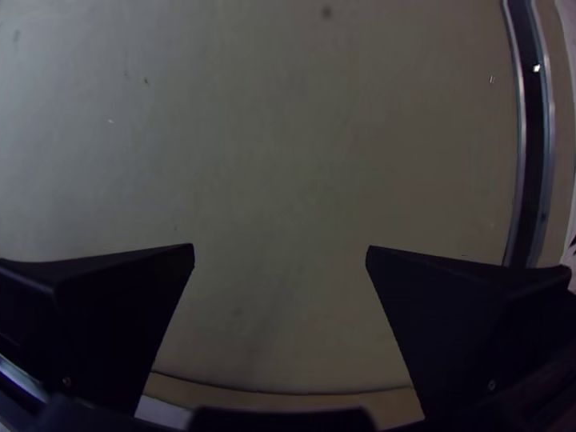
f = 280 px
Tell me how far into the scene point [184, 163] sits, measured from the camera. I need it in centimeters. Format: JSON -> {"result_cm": 38.4}
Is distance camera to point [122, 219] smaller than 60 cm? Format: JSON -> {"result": true}
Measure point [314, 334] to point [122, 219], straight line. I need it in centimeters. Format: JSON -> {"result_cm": 37.8}
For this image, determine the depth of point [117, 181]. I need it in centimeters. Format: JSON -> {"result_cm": 39.3}
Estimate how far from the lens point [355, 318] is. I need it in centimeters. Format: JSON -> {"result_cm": 42.8}
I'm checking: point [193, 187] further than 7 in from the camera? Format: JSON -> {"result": true}
